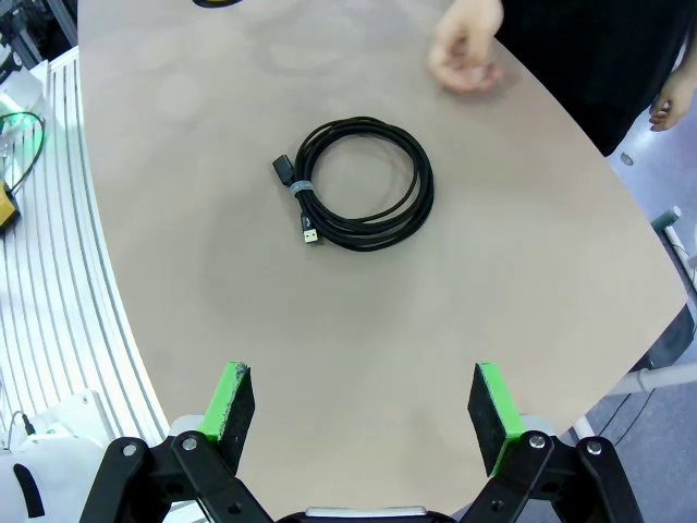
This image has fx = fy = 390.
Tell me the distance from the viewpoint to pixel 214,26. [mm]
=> 491 mm.
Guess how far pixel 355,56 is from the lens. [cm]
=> 47.0 cm.
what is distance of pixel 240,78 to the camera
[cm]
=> 45.0 cm.
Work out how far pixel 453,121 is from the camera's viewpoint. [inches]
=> 17.2 in.
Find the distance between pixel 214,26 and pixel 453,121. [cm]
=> 38.4 cm.
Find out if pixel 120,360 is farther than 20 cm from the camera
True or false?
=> True.
